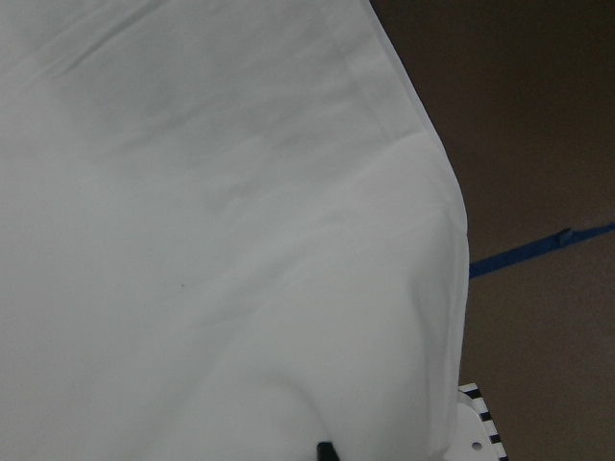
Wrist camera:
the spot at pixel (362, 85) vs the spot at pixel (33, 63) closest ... the spot at pixel (362, 85)
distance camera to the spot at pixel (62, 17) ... 31 centimetres
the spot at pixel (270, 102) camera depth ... 29 centimetres
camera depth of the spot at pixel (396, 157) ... 29 centimetres
